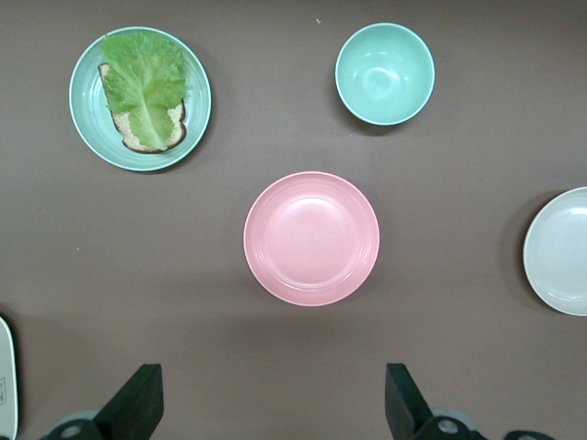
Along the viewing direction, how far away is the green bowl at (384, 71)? 21.6 inches
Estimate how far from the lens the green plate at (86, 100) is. 21.6 inches
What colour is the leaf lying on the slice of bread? Bright green
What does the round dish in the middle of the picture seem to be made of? Plastic or glazed ceramic
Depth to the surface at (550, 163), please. 22.3 inches
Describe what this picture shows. A robot gripper's two dark fingers point toward a brown-grey surface holding a pink plate, a white dish, a mint-green bowl and a mint-green plate with bread and lettuce on it.
